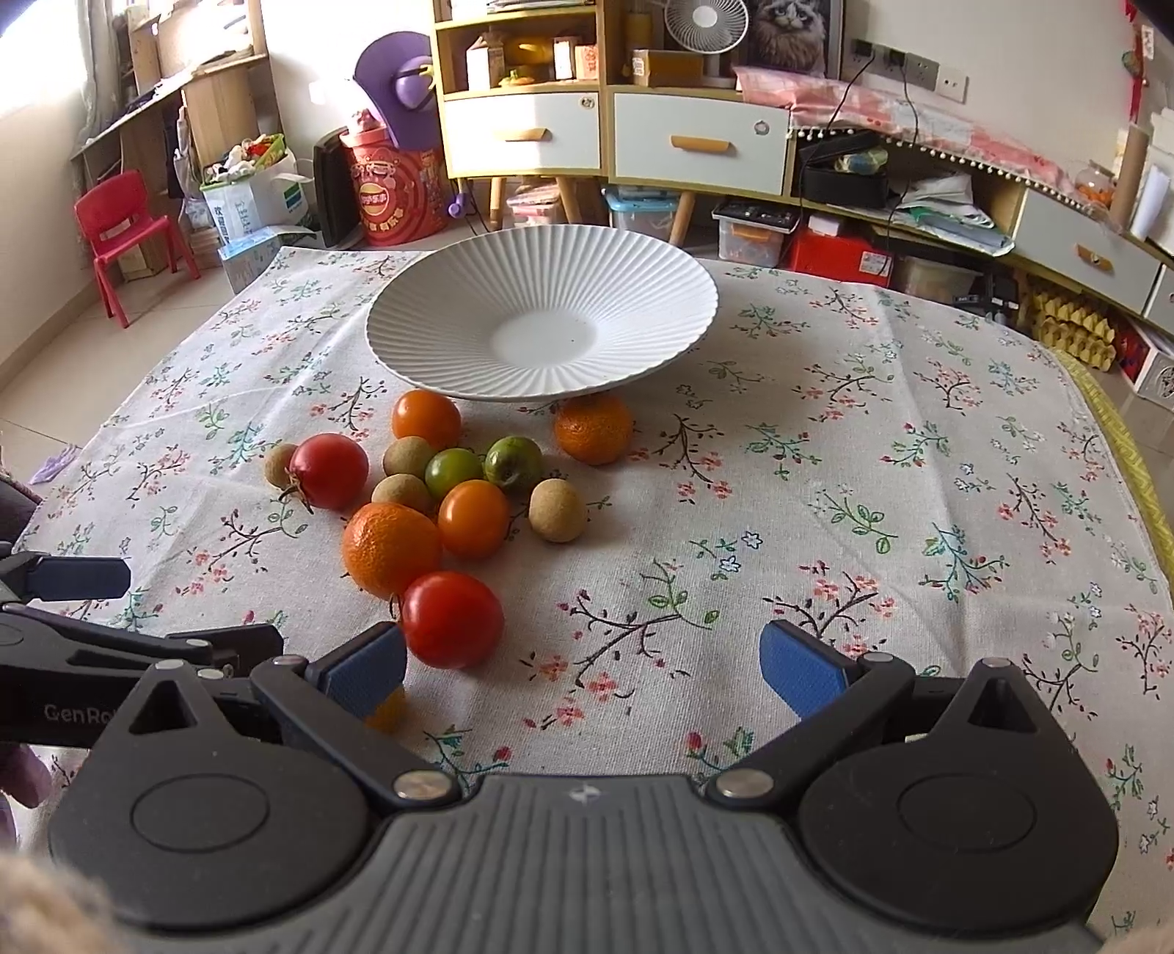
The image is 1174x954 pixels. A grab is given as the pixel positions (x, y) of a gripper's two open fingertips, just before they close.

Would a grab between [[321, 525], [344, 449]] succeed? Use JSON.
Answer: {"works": true}

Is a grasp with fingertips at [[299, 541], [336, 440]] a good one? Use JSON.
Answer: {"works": true}

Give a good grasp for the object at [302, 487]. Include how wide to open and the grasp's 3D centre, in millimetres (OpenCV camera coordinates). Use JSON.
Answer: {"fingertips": [[283, 541], [359, 436]], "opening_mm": 73, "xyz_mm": [-130, -7, 254]}

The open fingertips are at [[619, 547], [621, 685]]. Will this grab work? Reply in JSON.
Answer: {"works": false, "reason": "misses"}

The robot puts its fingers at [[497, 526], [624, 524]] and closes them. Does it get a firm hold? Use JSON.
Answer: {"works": false, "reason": "blocked"}

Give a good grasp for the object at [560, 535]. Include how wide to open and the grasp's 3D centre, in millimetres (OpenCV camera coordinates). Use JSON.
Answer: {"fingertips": [[559, 574], [569, 476]], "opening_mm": 53, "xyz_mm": [-8, 10, 234]}

